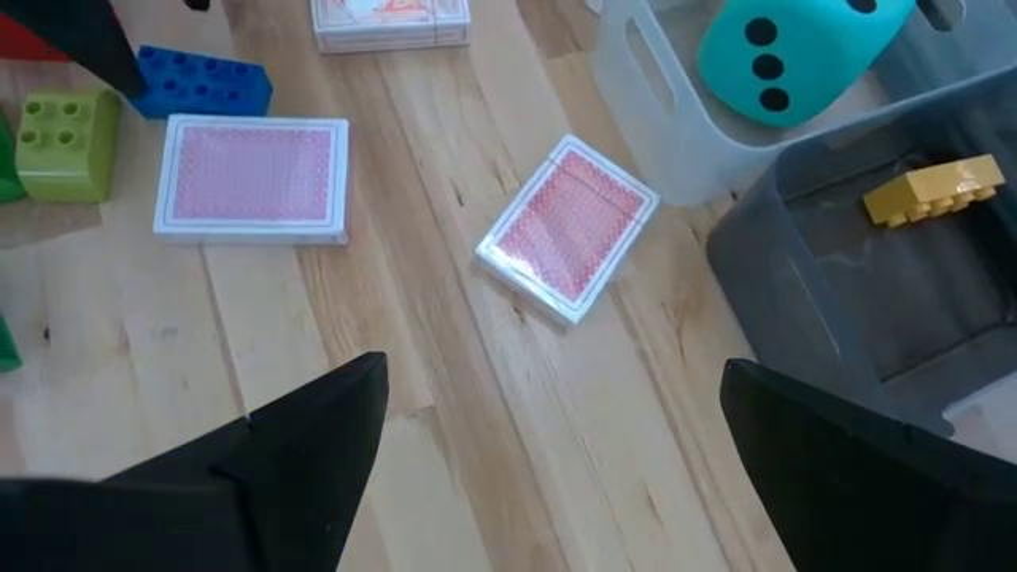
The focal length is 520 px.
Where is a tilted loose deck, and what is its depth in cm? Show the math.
Location: (568, 228)
Edges: (518, 192), (618, 265)
Apparent span = √((618 − 518)² + (265 − 192)²) = 124 px
True span ≈ 6.7 cm
Distance from the camera = focal length × true span / apparent span = 520 × 6.7 / 124 = 28.1 cm
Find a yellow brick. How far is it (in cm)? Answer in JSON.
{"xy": [931, 188], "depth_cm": 29.3}
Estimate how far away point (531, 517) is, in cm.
25.6
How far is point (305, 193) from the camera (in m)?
0.266
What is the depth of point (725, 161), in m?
0.244
